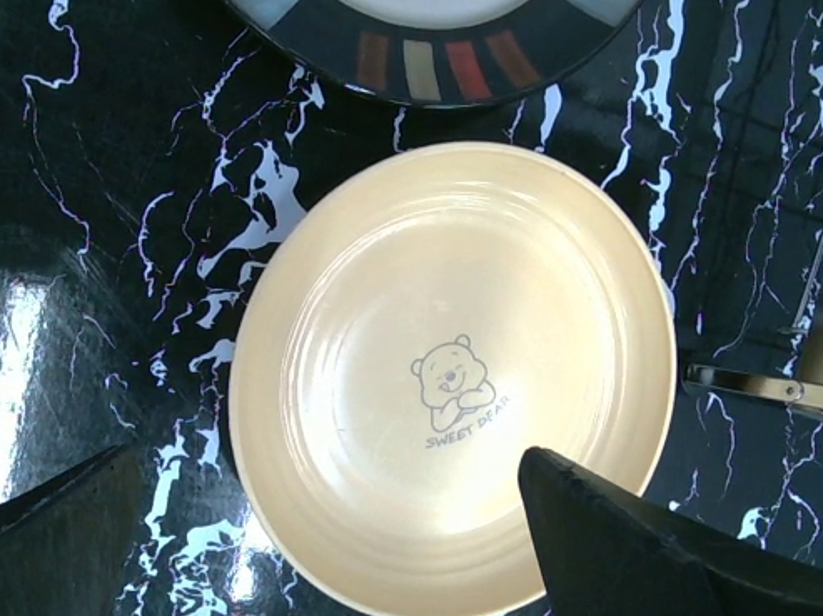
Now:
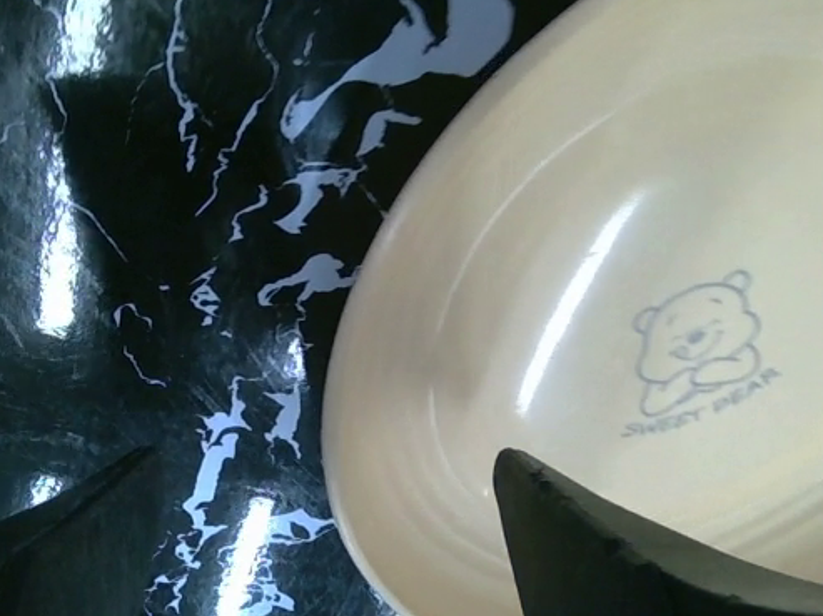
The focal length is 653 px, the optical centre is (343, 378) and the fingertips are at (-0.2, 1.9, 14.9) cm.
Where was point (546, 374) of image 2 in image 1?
[365, 407]
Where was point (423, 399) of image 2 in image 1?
[285, 419]
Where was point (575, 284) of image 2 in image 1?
[367, 347]
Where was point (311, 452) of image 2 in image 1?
[228, 473]
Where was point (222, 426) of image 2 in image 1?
[170, 455]
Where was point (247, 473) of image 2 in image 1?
[188, 490]
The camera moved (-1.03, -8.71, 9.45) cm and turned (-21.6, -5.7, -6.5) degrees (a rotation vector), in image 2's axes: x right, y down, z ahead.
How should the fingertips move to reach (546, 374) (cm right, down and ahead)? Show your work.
Match in image 1: (365, 407)
Lens distortion: small
With the camera's turn undone = (365, 407) rotated by (21.6, 5.7, 6.5) degrees = (445, 158)
Shift in y = 158 - 374 = -216 px
Pixels from centre = 158 - 378 = -220 px
Depth = (focal length * move down - pixels from centre * move ahead) / shift = (653 * (-8.71) - (-220) * 9.45) / (-216) = (-5687.63 - (-2079)) / (-216) = -3608.63 / (-216) = 16.7 cm
Right of the camera = (x - centre x) * depth / focal length = (546 - 343) * 16.7 / 653 = 5.2 cm
Down from the camera = (y - centre y) * depth / focal length = (374 - 378) * 16.7 / 653 = -0.1 cm
Offset = (right, down, depth) - fingertips = (5.2, -0.1, 16.7) - (-0.2, 1.9, 14.9) = (5.4, -2.0, 1.8) cm
Between the fingers? no
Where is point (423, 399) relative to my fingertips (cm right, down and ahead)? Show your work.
Match in image 1: (285, 419)
Lens distortion: small
With the camera's turn undone = (285, 419) rotated by (21.6, 5.7, 6.5) degrees = (360, 163)
Shift in y = 163 - 399 = -236 px
Pixels from centre = 163 - 378 = -215 px
Depth = (focal length * move down - pixels from centre * move ahead) / shift = (653 * (-8.71) - (-215) * 9.45) / (-236) = (-5687.63 - (-2031.75)) / (-236) = -3655.88 / (-236) = 15.5 cm
Right of the camera = (x - centre x) * depth / focal length = (423 - 343) * 15.5 / 653 = 1.9 cm
Down from the camera = (y - centre y) * depth / focal length = (399 - 378) * 15.5 / 653 = 0.5 cm
Offset = (right, down, depth) - fingertips = (1.9, 0.5, 15.5) - (-0.2, 1.9, 14.9) = (2.1, -1.4, 0.6) cm
Between the fingers? maybe
